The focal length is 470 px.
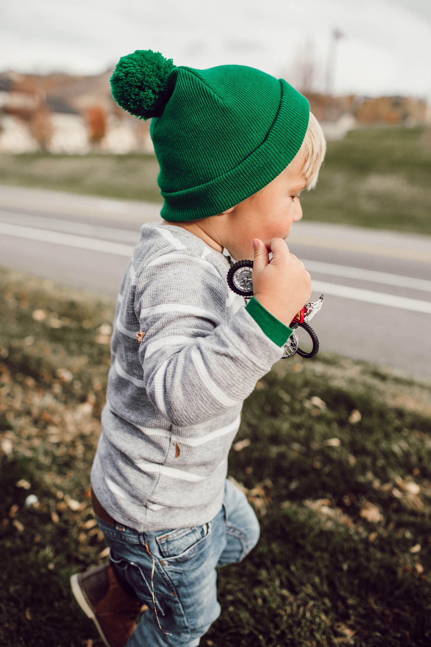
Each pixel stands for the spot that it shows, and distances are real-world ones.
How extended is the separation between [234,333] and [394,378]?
11.8 ft

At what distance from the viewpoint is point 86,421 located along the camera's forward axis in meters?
3.22

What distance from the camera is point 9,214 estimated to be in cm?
1406

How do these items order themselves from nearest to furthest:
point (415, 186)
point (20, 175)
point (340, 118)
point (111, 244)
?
point (111, 244)
point (415, 186)
point (20, 175)
point (340, 118)

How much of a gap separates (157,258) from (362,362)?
389 cm

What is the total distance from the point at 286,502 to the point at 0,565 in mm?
1442

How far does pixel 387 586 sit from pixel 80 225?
1209 centimetres

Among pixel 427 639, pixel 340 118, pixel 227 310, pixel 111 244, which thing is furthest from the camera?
pixel 340 118

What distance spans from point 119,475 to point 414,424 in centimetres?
246

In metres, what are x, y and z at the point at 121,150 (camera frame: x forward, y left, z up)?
(45.31, 8.97, 16.56)

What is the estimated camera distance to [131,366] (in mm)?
1428

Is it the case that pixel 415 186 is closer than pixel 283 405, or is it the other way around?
pixel 283 405

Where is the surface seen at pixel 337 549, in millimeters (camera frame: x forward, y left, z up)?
(2279, -589, -1088)

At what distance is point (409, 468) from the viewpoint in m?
2.83

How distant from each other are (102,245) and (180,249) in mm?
9368

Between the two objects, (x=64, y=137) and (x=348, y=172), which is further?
(x=64, y=137)

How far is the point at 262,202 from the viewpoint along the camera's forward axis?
1.40m

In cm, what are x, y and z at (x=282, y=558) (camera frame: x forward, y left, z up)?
(224, -32, -112)

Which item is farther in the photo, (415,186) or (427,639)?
(415,186)

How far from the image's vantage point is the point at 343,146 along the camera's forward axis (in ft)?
74.2

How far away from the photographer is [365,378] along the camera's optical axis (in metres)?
4.09

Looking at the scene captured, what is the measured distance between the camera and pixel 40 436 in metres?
3.08

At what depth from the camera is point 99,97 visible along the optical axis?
71250mm
